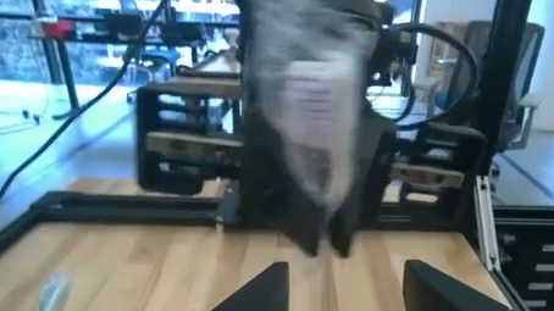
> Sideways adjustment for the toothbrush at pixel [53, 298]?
left: 19.7 cm
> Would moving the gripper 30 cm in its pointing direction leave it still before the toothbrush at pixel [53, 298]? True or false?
false
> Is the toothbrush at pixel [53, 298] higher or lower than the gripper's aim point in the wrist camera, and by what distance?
down: 10.4 cm
